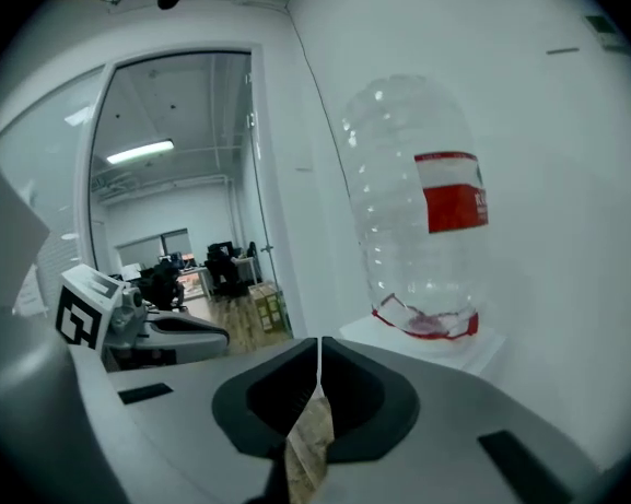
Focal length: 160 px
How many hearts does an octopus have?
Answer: Three hearts
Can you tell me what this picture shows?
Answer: A fisheye view from a gripper shows a large clear plastic container with a red and white label against a white wall, with an office visible through a glass-panelled doorway on the left.
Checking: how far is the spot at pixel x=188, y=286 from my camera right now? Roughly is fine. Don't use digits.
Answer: three hundred thirty-five centimetres
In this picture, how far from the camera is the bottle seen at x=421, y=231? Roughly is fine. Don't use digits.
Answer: nineteen centimetres
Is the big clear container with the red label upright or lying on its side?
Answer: Upright
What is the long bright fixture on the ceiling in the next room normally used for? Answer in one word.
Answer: Lighting
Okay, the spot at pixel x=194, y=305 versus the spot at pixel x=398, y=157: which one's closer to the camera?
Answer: the spot at pixel x=398, y=157
